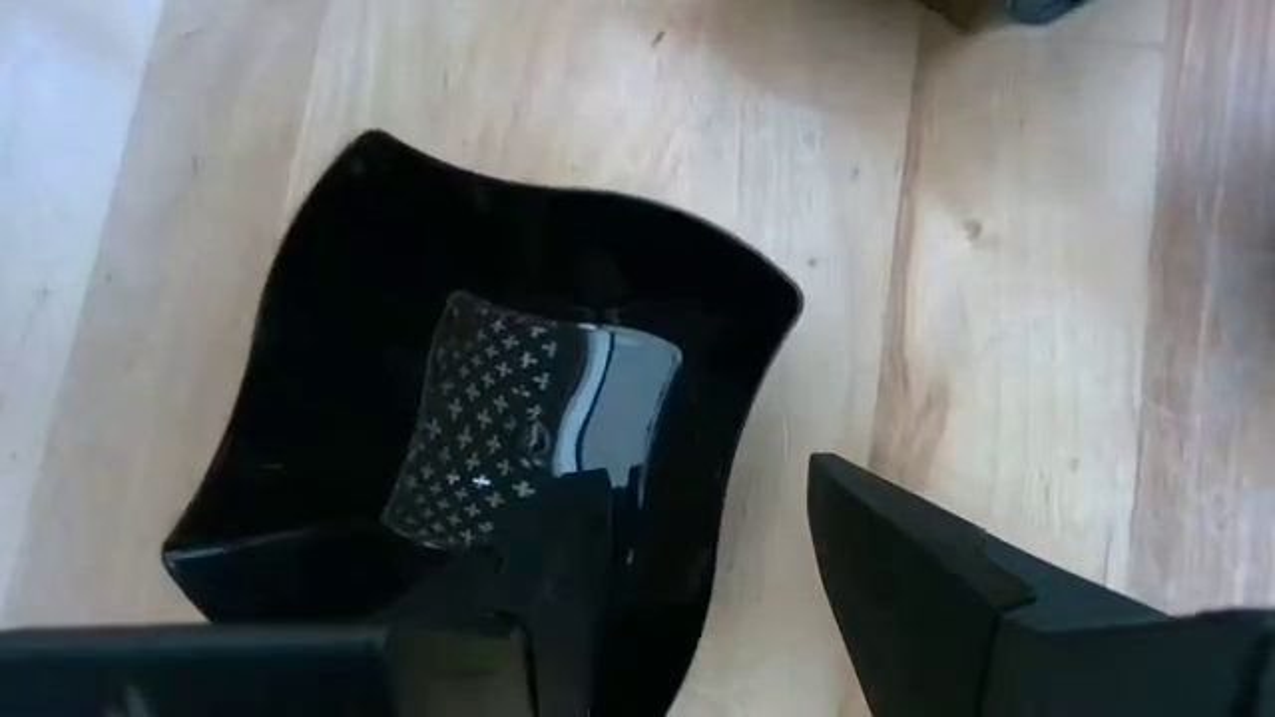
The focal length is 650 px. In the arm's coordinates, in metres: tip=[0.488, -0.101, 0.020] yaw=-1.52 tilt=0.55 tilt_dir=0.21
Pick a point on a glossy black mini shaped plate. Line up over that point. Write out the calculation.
Glossy black mini shaped plate: at (413, 230)
Going straight down, the gripper lands at: (702, 477)
Gap right in the picture ~ -0.056 m
Gap up in the picture ~ 0.048 m
Picture right, in the arm's axes = (cos(yaw), sin(yaw)) = (cos(-1.52), sin(-1.52)) = (0.051, -0.999)
Picture up, in the arm's axes = (-sin(yaw), cos(yaw)) = (0.999, 0.051)
Move = gap right * picture right + gap up * picture up = -0.056 * (0.051, -0.999) + 0.048 * (0.999, 0.051) = (0.045, 0.058) m
Target = tip + move = (0.488, -0.101) + (0.045, 0.058) = (0.533, -0.043) m
Length of the move = sqrt(0.045**2 + 0.058**2) = 0.073 m
Lined up before moving (within 0.02 m)? 0.073 >= 0.02, so no
